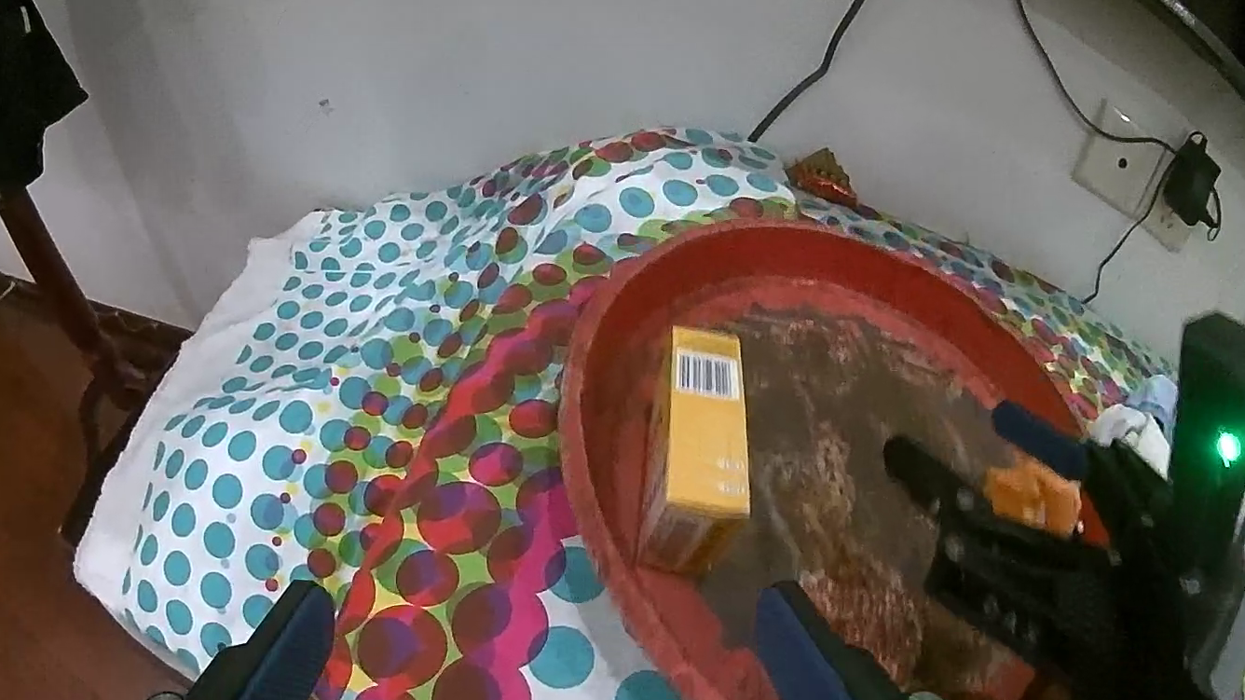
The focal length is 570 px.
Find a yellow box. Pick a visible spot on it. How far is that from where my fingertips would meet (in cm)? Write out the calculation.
Where the fingertips would meet: at (543, 579), depth: about 13.1 cm
Yellow box: at (694, 510), depth: about 17.2 cm
Forward = object depth - fingertip depth = 17.2 - 13.1 = 4.1 cm
Right of the fingertips: about 4.6 cm
Down from the fingertips: about -1.0 cm
Distance = sqrt(forward^2 + right^2 + down^2) = sqrt(4.1^2 + 4.6^2 + (-1.0)^2) = 6.2 cm
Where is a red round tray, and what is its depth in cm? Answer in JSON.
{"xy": [720, 274], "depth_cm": 29.4}
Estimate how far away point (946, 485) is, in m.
0.160
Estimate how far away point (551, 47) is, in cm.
42.0
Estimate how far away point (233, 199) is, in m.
0.681
